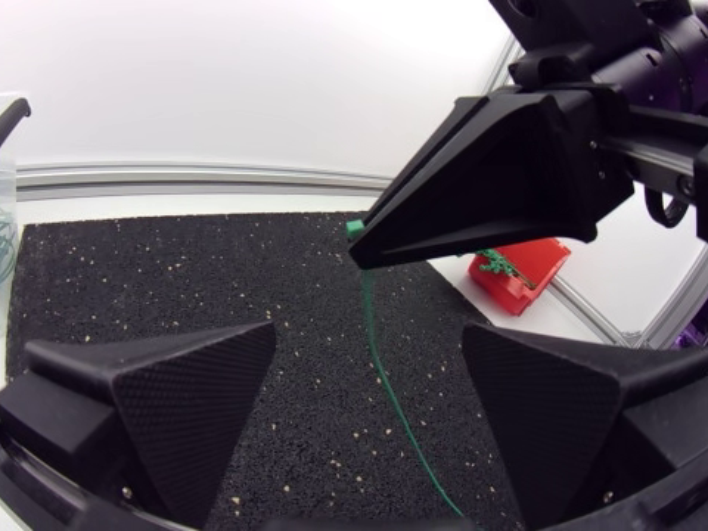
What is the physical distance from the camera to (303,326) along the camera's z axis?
347 mm

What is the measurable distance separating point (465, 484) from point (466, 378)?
0.14m

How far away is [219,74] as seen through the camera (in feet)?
1.37

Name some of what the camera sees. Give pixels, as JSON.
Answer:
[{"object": "red box", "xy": [518, 276]}, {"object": "tie", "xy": [375, 354]}]

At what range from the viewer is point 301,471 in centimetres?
22.1

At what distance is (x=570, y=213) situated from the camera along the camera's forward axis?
8.7 centimetres

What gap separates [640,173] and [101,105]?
54.9 centimetres

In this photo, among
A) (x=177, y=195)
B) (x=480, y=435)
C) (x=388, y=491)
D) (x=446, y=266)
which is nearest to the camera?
(x=388, y=491)

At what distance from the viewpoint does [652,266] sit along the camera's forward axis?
54.5cm

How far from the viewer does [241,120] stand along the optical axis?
495mm

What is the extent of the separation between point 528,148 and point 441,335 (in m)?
0.36

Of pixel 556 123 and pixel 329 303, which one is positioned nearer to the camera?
pixel 556 123

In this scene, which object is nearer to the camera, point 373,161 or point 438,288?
point 438,288

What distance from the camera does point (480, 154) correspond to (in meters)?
0.09

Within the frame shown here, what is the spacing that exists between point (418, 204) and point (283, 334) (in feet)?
0.85

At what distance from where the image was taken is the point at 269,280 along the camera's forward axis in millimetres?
381

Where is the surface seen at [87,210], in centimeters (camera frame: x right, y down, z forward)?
(-36.7, -6.7, 34.8)

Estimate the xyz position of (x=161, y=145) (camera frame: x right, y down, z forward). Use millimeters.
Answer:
(-305, -182, 438)
